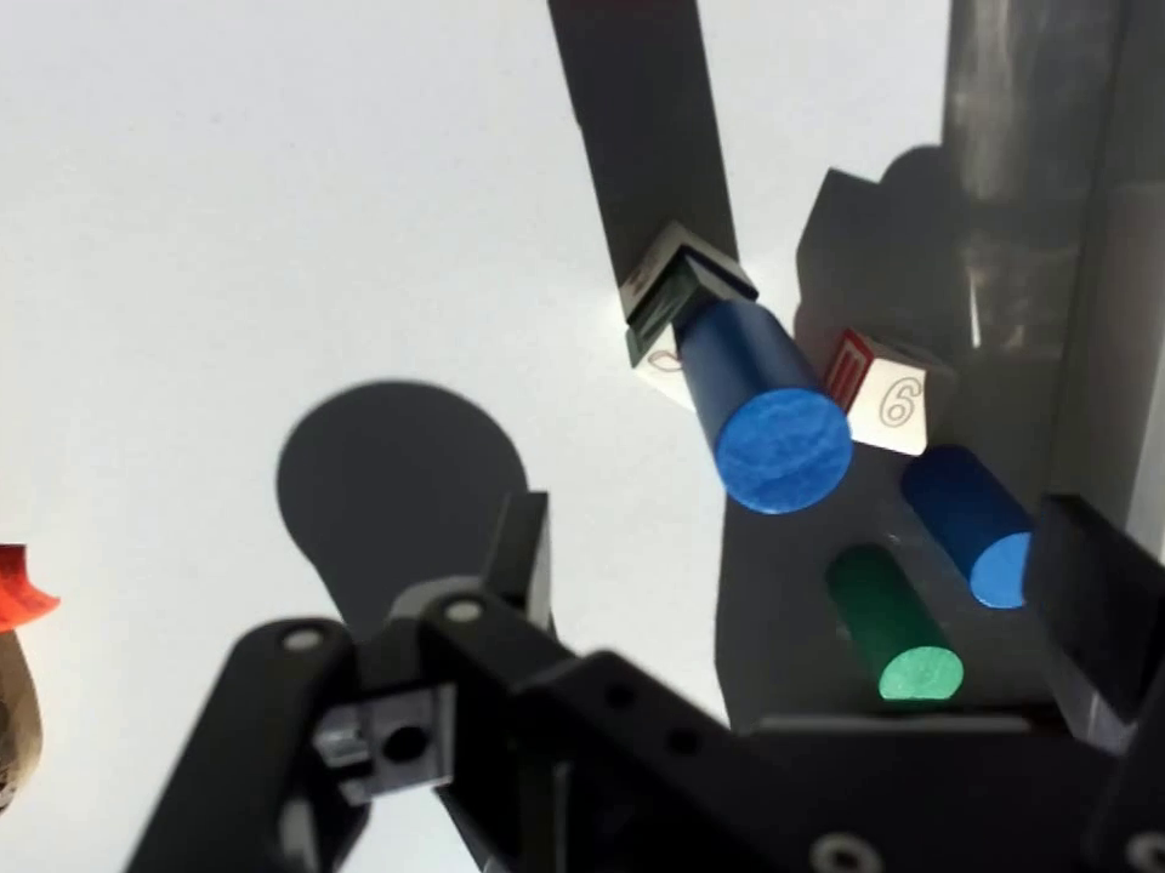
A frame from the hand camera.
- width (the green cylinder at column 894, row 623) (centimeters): 3.0
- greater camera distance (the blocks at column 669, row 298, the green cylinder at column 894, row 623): green cylinder
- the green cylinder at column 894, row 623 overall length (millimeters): 65
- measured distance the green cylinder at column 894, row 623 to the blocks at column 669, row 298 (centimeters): 14.2
